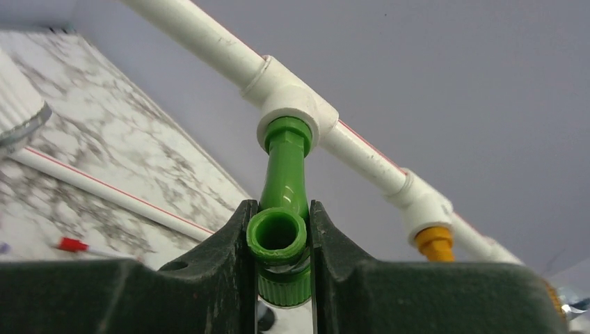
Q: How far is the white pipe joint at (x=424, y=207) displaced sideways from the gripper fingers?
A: 4.2 in to the right.
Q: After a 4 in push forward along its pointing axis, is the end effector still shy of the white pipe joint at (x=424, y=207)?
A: No.
